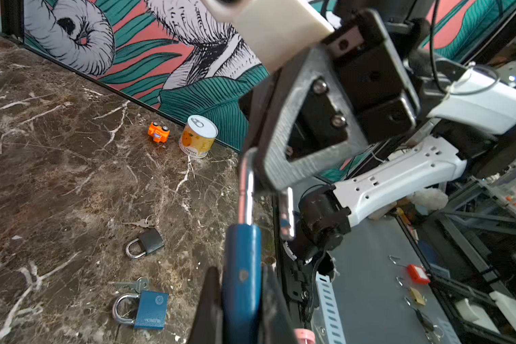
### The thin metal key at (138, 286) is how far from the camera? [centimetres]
around 30.5 centimetres

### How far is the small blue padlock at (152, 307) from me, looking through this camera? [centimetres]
around 28.4 centimetres

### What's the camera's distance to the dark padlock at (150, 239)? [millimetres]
around 344 millimetres

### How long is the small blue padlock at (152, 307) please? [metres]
around 0.064 metres

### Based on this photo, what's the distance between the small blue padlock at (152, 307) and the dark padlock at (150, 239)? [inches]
around 3.4 inches

